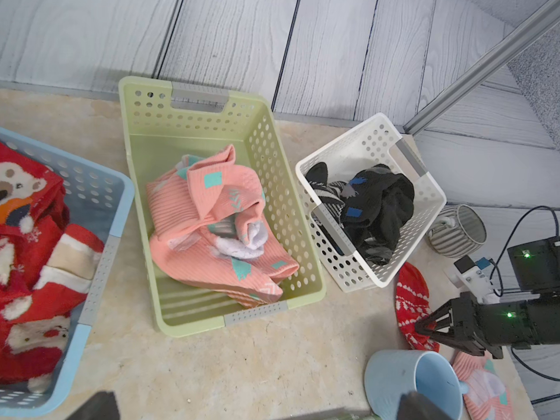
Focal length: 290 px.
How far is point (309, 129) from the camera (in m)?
0.589
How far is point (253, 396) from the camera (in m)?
0.359
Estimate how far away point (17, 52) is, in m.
0.358
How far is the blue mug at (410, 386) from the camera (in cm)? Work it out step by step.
Real size ≈ 13.2 cm
Edges: (364, 390), (461, 382)
Apparent size = √((461 − 364)² + (390 − 382)²) = 97 px
Distance = focal length × real size / apparent size = 290 × 13.2 / 97 = 39.5 cm
